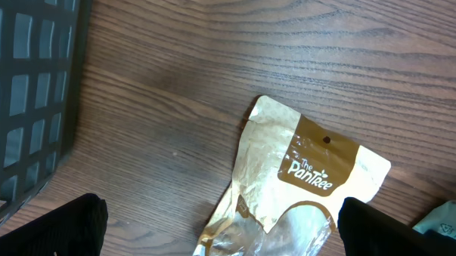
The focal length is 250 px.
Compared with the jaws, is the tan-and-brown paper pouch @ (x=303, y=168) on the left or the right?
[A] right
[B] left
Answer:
[A] right
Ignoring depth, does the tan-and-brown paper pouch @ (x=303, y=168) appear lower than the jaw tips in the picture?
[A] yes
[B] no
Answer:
[B] no
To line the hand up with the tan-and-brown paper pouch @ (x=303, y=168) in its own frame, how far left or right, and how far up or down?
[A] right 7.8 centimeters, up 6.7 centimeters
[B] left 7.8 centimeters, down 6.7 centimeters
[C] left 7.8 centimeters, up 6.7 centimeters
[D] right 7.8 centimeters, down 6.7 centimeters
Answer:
[D] right 7.8 centimeters, down 6.7 centimeters
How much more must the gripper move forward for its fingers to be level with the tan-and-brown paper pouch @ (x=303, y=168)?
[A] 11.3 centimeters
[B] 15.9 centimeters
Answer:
[A] 11.3 centimeters
